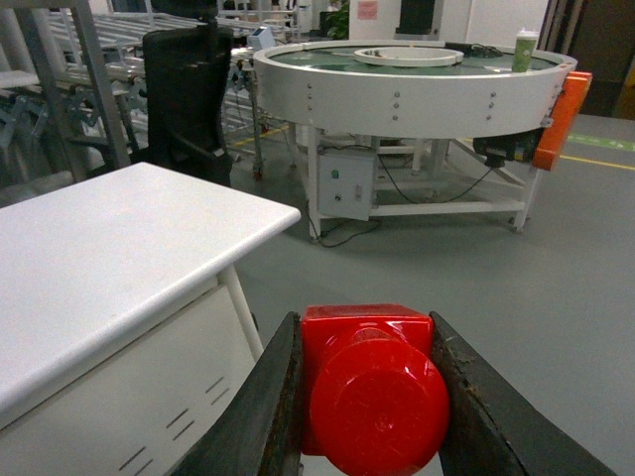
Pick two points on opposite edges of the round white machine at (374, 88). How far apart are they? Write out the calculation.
Actual size ~ 136.7 cm
Edge pixels: (259, 85), (559, 93)
Apparent size = sqrt((559 - 259)**2 + (93 - 85)**2) = 300 px
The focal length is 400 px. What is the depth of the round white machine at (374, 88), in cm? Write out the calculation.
Distance from the camera = focal length * actual size / apparent size = 400 * 136.7 / 300 = 182.3 cm
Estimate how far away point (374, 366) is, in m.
0.075
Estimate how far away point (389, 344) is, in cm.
7.9
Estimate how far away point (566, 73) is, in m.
1.755
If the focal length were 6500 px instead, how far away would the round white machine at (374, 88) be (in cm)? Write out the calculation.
Distance from the camera = focal length * actual size / apparent size = 6500 * 136.7 / 300 = 2961.8 cm
